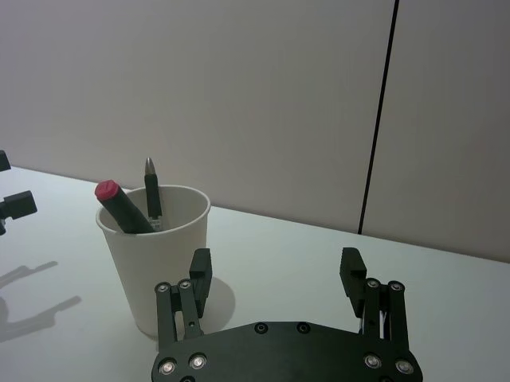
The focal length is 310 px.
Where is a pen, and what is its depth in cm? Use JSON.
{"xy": [110, 195], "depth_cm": 19.5}
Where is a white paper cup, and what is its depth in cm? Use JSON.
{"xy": [147, 259], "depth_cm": 22.5}
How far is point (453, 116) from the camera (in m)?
0.345
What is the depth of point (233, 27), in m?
0.391
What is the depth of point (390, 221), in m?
0.420
